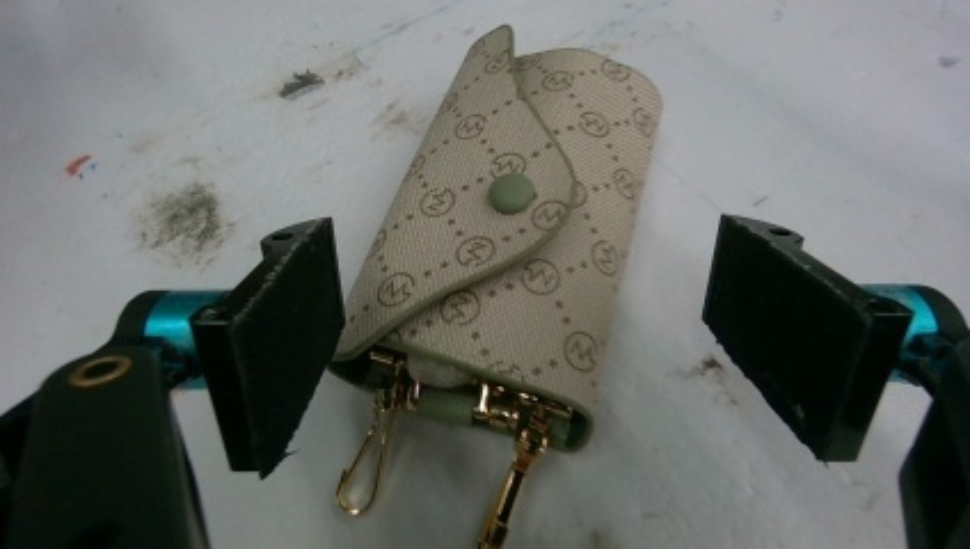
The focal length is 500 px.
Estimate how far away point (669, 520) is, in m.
0.11
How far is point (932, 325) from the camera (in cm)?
7.6
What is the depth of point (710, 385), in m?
0.12
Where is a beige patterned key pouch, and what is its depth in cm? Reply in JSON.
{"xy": [483, 298], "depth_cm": 10.4}
